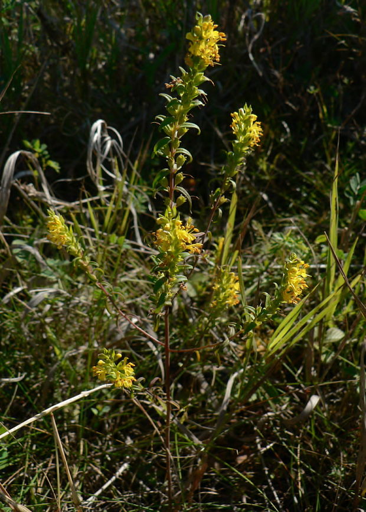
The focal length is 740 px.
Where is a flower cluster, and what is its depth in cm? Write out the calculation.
Pixel: (173, 255)
Opposite edges: (159, 312), (175, 208)
Apparent size = sqrt((175 - 159)^2 + (312 - 208)^2) = 105 px
Real size ≈ 4.7 cm
Distance = focal length * real size / apparent size = 740 * 4.7 / 105 = 33.1 cm
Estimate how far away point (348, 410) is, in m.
0.447
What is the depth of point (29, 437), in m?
0.440
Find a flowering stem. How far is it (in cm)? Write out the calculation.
Pixel: (167, 410)
Opposite edges: (166, 307), (169, 509)
Apparent size = sqrt((169 - 166)^2 + (509 - 307)^2) = 202 px
Real size ≈ 10.5 cm
Distance = focal length * real size / apparent size = 740 * 10.5 / 202 = 38.5 cm
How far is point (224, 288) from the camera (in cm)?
42.0
